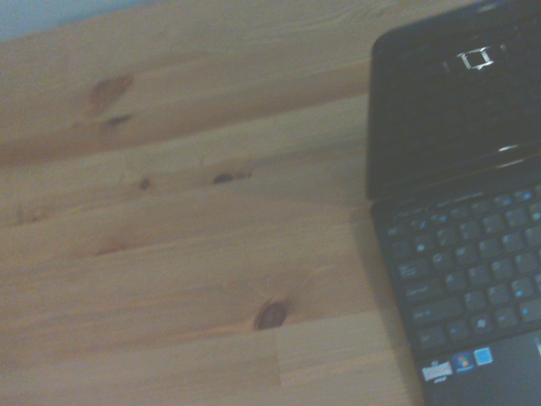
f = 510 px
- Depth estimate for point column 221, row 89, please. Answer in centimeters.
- 52.2 cm
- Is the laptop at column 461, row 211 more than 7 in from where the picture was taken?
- yes
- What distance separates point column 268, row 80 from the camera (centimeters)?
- 51.4 cm
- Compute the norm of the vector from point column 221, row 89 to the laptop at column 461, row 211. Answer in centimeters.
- 25.9 cm
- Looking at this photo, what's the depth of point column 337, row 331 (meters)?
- 0.432 m
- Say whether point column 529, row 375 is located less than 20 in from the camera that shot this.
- yes
